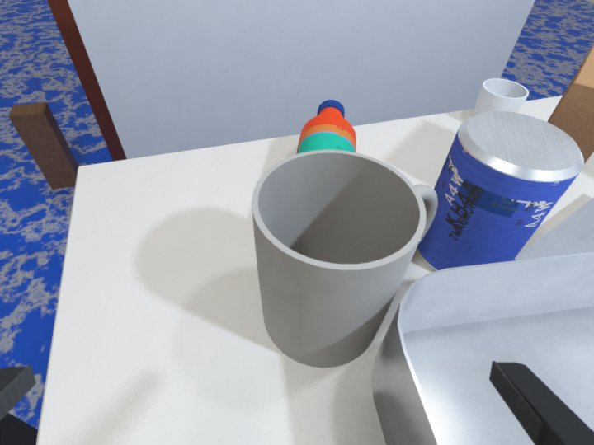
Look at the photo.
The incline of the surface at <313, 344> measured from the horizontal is 88°.
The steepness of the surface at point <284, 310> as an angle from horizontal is 89°.
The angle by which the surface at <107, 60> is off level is 90°.
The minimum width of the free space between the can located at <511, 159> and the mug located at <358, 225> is 1.4 cm.
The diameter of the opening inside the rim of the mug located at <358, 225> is 8.1 cm.
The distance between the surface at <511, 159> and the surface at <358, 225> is 9.7 cm.
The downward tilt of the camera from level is 46°.
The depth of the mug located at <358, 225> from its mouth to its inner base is 10.7 cm.
